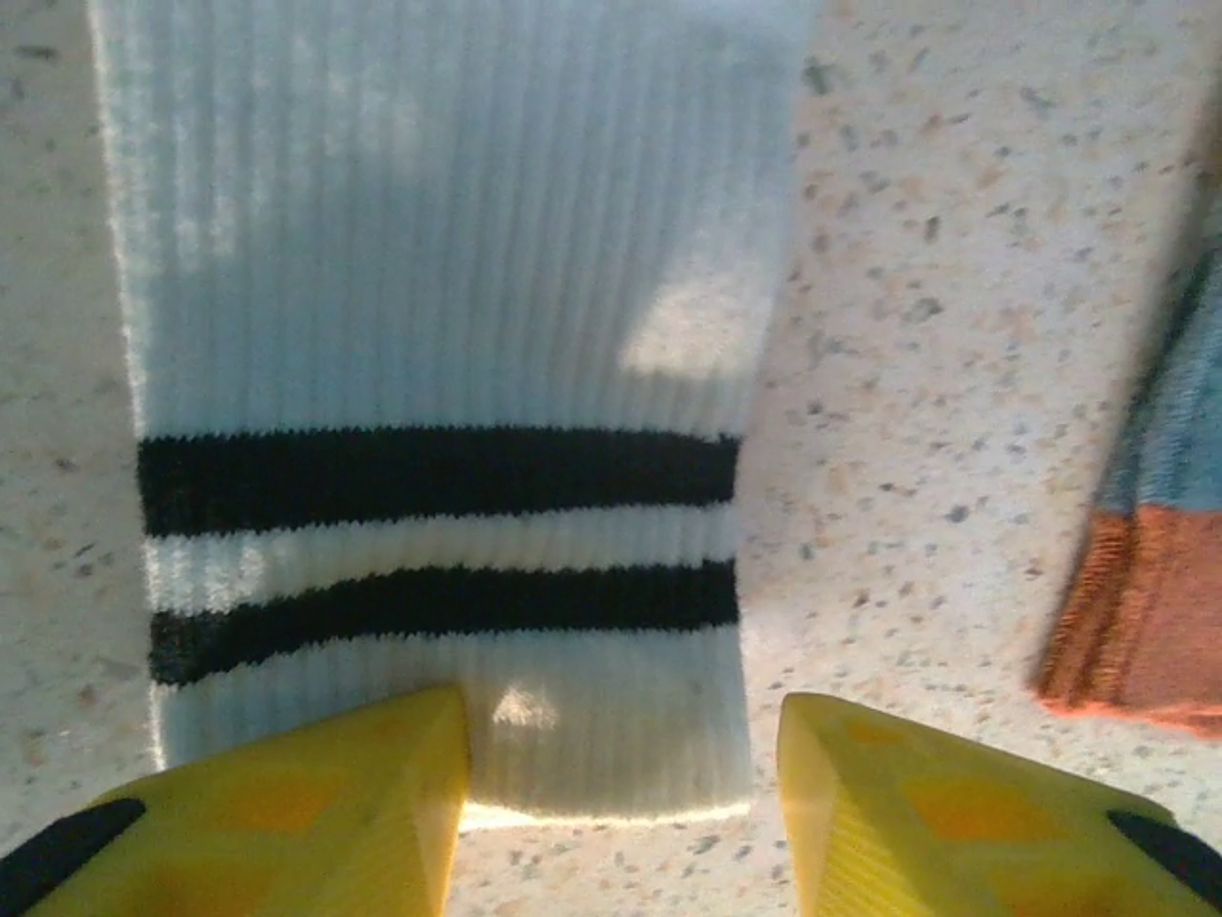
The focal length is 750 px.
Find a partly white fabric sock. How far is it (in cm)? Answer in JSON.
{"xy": [451, 249], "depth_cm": 8.3}
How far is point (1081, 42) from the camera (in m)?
0.11
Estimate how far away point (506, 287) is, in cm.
8.6
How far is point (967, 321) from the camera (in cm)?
11.8
